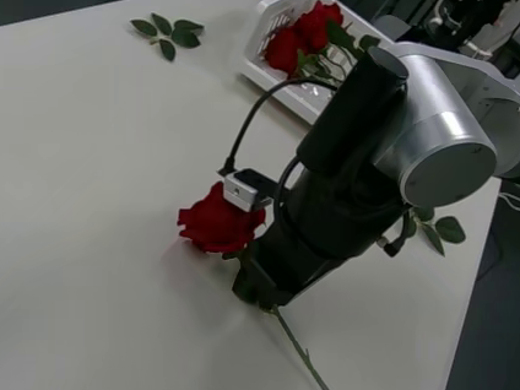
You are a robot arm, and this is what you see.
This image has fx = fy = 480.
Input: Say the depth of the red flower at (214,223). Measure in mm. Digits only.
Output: 495
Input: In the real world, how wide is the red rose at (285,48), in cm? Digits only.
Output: 5.1
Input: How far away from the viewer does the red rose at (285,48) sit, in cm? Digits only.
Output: 83.5
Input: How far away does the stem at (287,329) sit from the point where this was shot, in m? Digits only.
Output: 0.524
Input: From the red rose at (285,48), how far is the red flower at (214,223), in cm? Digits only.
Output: 46.9
